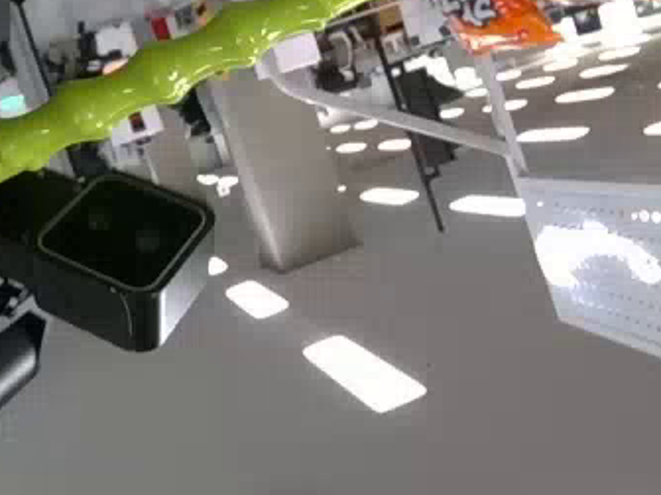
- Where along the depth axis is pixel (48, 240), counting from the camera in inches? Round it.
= 10
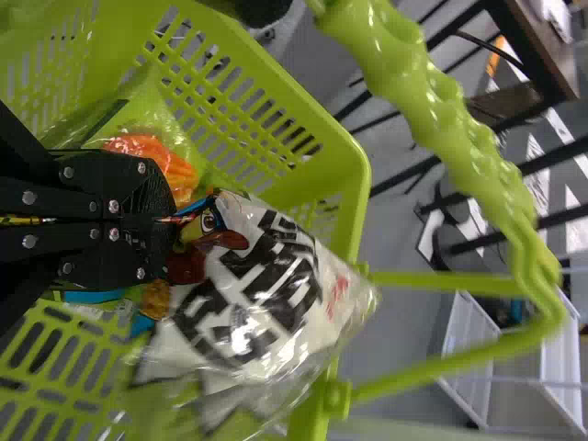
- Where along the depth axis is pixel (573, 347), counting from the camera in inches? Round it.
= 59
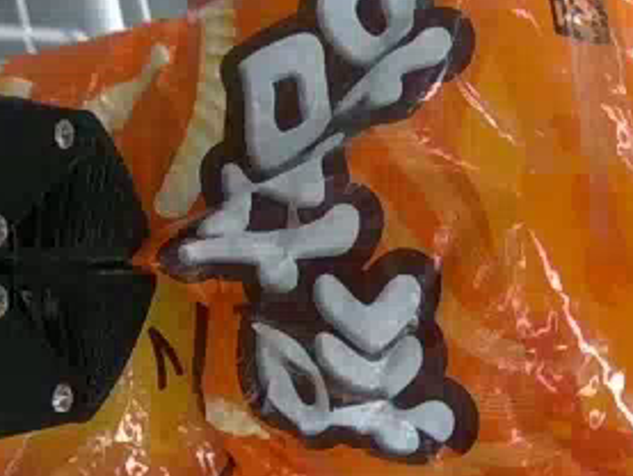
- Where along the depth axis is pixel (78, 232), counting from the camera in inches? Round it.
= 7
